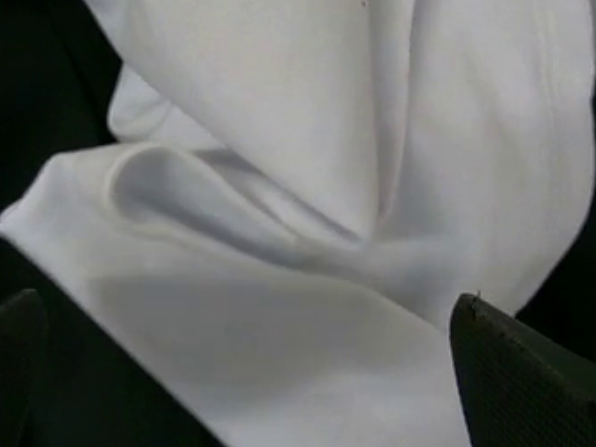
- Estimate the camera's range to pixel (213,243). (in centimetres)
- 15.8 centimetres
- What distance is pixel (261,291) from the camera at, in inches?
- 6.8 inches
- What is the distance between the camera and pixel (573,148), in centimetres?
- 21.1 centimetres
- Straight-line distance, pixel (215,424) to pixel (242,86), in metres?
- 0.094 metres
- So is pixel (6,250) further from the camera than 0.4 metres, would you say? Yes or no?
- No
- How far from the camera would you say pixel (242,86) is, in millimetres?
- 141 millimetres
